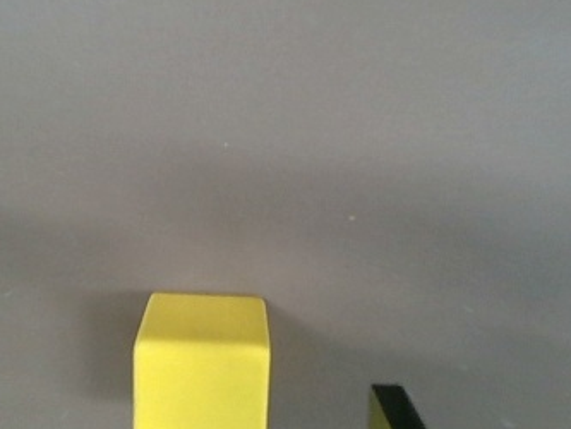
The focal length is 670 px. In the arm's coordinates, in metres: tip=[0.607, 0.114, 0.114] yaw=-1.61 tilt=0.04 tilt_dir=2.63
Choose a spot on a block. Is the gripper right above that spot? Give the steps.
Block: at (203, 344)
Going straight down, the gripper lands at: (199, 263)
Offset right in the picture ≈ 0.003 m
Offset up in the picture ≈ -0.014 m
Picture right, in the arm's axes = (cos(yaw), sin(yaw)) = (cos(-1.61), sin(-1.61)) = (-0.039, -0.999)
Picture up, in the arm's axes = (-sin(yaw), cos(yaw)) = (0.999, -0.039)
Move = offset right × picture right + offset up × picture up = 0.003 × (-0.039, -0.999) + (-0.014) × (0.999, -0.039) = (-0.014, -0.002) m
Goal = tip + move = (0.607, 0.114) + (-0.014, -0.002) = (0.593, 0.112) m
Length of the move = √((-0.014)² + (-0.002)²) = 0.014 m
Lined up (within 0.02 m)? 0.014 < 0.02, so yes
